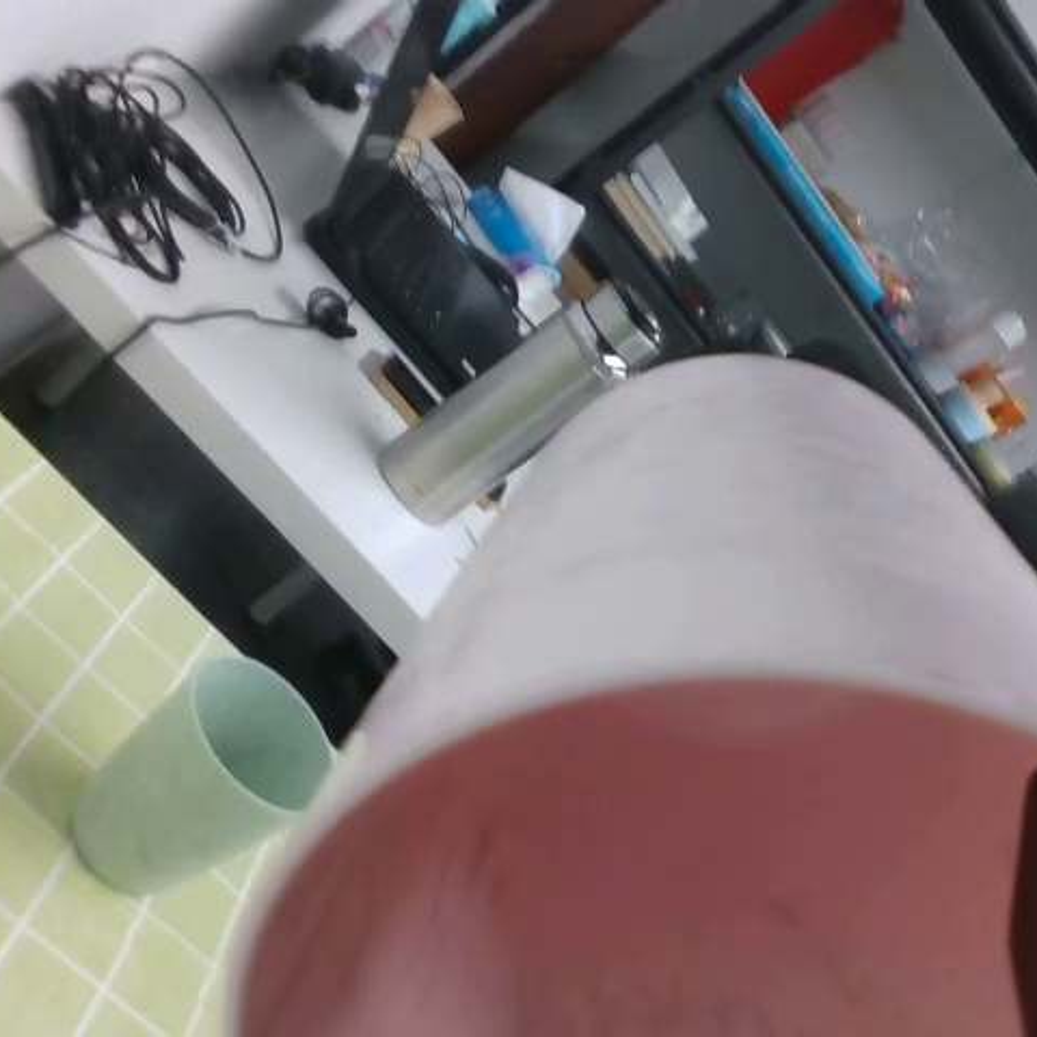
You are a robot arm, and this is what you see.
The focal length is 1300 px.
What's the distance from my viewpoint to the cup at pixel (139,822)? Maybe 54.8 centimeters.
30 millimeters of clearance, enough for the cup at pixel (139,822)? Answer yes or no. no
